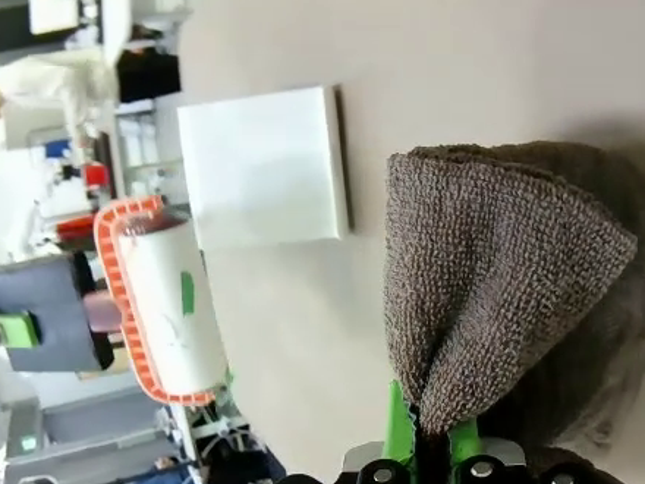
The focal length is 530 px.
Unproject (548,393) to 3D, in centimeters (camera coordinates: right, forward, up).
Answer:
(6.4, 13.8, -4.3)

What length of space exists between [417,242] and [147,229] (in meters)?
0.186

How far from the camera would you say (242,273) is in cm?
62.9

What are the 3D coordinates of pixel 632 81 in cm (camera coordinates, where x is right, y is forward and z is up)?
(11.0, 16.3, 5.8)

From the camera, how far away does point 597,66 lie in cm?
17.5

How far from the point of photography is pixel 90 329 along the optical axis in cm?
30.7

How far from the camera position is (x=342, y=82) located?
34.6cm

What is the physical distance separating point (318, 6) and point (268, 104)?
0.079 metres

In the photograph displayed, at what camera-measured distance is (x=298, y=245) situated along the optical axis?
1.503ft

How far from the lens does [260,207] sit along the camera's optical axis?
0.366 meters

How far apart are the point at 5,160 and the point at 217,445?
410.7 cm

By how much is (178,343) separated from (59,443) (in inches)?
218.43

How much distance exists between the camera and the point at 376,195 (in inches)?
13.12

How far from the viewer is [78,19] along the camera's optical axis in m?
4.047

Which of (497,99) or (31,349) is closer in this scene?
(497,99)

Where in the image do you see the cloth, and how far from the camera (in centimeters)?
[509,272], 11.4 centimeters

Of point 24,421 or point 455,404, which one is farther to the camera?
point 24,421

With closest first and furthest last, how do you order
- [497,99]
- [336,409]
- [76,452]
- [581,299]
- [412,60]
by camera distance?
1. [581,299]
2. [497,99]
3. [412,60]
4. [336,409]
5. [76,452]
